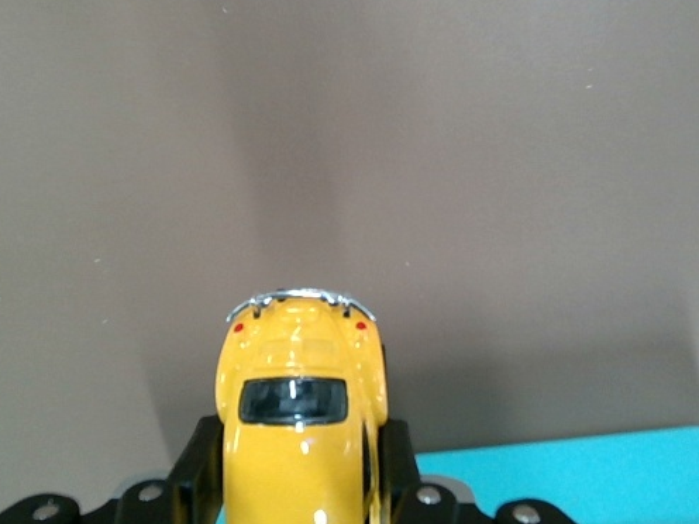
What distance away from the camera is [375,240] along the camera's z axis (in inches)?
12.27

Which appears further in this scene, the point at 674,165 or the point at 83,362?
the point at 83,362

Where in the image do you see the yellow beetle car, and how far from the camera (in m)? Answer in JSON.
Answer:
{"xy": [300, 440], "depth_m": 0.133}

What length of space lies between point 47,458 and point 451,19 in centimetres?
40.4

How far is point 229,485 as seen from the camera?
13.7 centimetres

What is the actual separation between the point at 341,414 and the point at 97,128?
0.282 metres

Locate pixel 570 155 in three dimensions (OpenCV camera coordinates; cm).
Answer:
(11.3, -5.5, 28.0)

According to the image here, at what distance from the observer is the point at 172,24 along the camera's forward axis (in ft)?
1.024

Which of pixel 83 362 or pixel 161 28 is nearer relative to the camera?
pixel 161 28

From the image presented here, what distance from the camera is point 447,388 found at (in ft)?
1.049

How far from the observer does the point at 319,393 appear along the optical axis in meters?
0.136

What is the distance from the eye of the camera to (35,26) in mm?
332

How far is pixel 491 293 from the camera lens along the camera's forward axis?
0.303m

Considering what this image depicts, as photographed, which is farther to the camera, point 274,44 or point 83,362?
point 83,362

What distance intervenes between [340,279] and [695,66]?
0.688 feet

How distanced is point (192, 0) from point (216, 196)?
0.113 metres

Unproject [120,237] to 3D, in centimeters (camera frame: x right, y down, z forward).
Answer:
(-14.8, -1.6, 34.8)

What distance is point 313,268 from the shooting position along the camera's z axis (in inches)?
12.71
